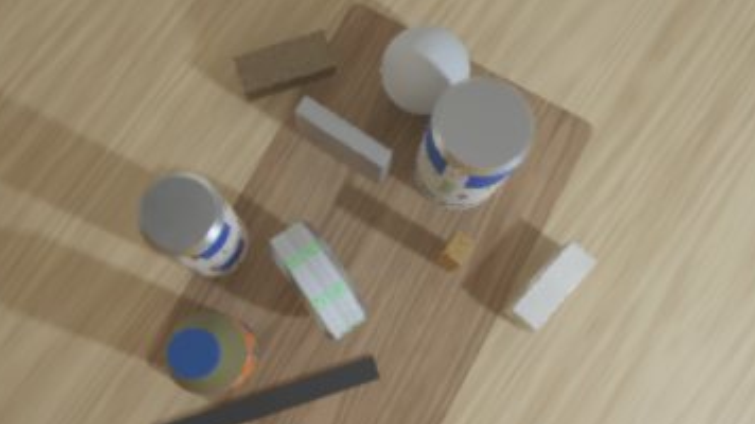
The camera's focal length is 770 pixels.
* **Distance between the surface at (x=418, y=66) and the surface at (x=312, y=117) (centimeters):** 8
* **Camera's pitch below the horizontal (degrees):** 79
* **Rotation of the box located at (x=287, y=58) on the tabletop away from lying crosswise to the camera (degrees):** 19
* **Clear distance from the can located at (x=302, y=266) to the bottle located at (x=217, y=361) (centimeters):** 4
